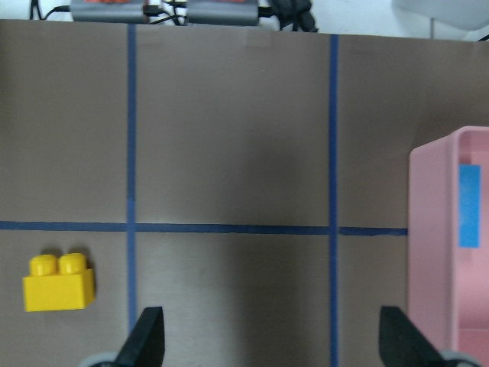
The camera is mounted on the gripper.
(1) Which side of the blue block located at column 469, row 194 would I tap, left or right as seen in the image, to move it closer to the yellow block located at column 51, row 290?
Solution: Right.
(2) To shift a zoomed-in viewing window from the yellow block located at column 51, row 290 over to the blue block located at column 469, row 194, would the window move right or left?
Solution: Right.
